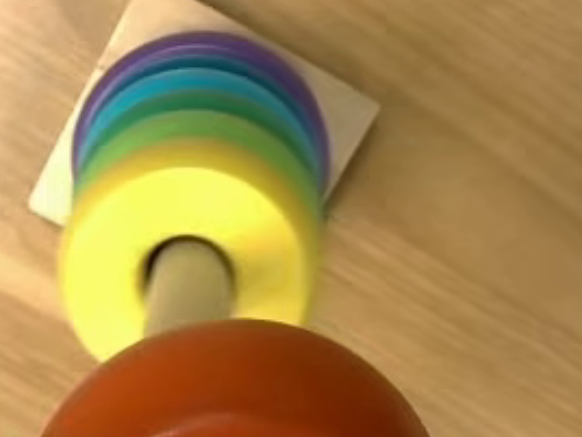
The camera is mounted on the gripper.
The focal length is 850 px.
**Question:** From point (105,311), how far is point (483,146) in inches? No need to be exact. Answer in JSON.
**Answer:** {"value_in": 7}

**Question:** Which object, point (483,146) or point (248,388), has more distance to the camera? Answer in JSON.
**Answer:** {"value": "point (483,146)"}

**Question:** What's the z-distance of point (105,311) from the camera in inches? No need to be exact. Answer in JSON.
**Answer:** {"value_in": 6}

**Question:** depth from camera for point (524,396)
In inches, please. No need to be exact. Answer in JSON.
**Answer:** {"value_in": 13}

